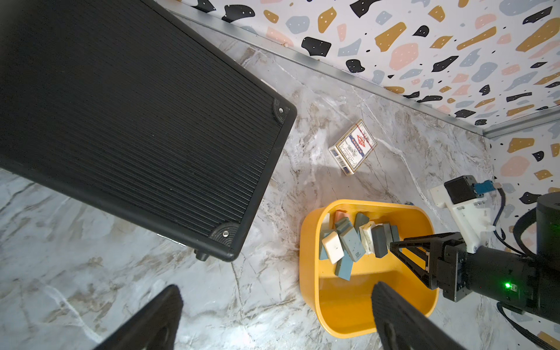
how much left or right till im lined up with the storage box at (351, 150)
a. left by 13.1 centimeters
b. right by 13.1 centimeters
b.

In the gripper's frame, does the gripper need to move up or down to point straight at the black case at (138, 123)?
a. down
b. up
b.

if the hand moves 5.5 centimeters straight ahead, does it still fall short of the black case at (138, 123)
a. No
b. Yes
b.

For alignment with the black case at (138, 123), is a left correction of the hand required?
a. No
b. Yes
b.

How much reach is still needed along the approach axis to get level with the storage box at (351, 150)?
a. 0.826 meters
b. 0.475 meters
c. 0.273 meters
c.

